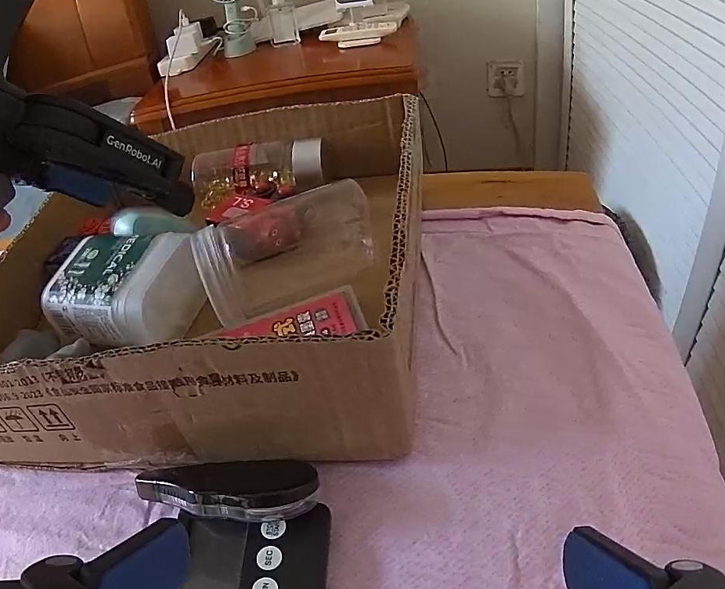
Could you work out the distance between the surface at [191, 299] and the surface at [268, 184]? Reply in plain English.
distance from the surface at [191, 299] to the surface at [268, 184] is roughly 105 millimeters
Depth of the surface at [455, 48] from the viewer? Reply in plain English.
The surface at [455, 48] sits 1223 millimeters from the camera.
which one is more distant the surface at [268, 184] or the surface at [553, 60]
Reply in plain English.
Looking at the surface at [268, 184] and the surface at [553, 60], the one further back is the surface at [553, 60].
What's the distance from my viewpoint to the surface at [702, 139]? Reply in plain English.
The distance from the camera to the surface at [702, 139] is 609 millimeters.
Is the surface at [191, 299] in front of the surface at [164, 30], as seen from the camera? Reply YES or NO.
YES
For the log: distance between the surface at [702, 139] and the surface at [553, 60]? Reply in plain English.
The estimated distance from the surface at [553, 60] to the surface at [702, 139] is 674 millimeters.
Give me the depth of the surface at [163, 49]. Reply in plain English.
Relative to the camera, the surface at [163, 49] sits at a depth of 1103 millimeters.
